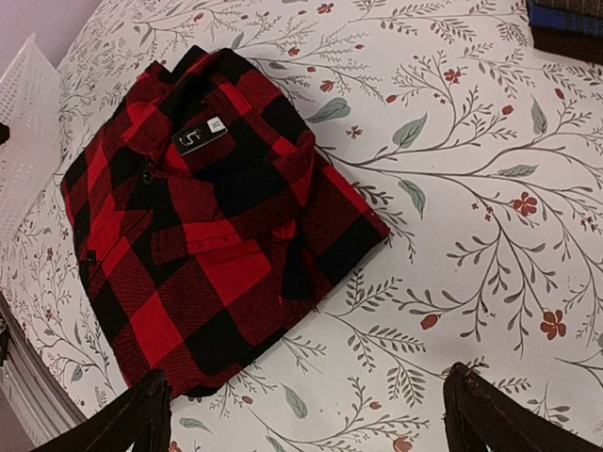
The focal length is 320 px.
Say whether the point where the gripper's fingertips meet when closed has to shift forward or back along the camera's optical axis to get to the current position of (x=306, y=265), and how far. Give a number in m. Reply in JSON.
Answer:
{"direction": "forward", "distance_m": 0.095}

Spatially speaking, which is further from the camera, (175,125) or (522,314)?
(175,125)

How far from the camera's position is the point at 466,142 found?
0.615ft

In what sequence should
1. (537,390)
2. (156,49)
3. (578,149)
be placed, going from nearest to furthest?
(537,390)
(578,149)
(156,49)

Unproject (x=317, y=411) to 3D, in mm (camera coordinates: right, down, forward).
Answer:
(9, 118, 179)

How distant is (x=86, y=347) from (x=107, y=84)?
34.0 cm

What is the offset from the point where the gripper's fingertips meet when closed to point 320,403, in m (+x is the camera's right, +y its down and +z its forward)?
(0.010, 0.060, 0.087)

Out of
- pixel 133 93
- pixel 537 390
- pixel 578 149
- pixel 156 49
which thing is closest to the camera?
pixel 537 390

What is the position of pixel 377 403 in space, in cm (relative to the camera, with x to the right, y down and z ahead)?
(4.5, 10.8, 16.9)

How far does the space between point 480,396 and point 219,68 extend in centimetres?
25.8

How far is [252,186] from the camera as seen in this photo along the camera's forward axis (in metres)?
0.176

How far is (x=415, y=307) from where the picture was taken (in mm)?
177

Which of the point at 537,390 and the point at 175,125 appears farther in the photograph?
the point at 175,125

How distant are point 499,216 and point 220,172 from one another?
179 mm

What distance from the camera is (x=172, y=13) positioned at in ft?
1.155

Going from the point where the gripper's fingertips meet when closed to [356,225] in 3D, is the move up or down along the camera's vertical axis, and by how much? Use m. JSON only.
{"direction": "up", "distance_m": 0.052}

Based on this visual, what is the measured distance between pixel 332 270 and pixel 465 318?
0.085 meters

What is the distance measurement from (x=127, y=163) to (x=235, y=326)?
0.149m

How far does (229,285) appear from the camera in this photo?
0.188 m

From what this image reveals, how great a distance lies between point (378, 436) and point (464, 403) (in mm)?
114

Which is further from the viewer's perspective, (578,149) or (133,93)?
(133,93)

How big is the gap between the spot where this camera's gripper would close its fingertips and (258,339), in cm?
8.8

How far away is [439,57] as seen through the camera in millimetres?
207

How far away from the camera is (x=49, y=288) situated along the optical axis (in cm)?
30.7

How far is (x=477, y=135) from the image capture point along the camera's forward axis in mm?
186

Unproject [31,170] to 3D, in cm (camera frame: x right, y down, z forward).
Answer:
(-40.7, -8.0, 35.7)

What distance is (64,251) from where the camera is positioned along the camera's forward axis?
0.308 metres
